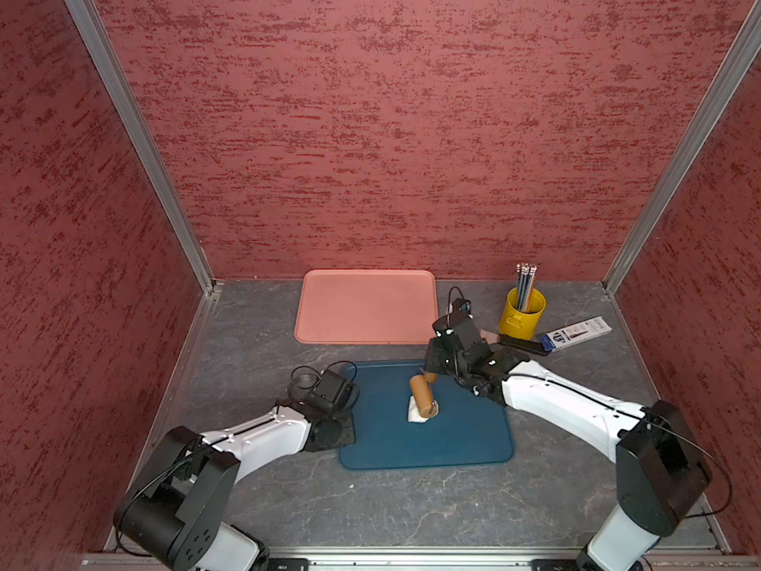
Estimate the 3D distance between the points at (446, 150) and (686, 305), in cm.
65.3
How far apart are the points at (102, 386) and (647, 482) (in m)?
0.919
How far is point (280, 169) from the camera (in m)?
0.989
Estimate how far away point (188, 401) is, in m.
0.989
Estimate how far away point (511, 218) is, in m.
1.105
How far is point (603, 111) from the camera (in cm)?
89.2
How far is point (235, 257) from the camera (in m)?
1.207
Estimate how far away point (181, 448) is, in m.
0.470
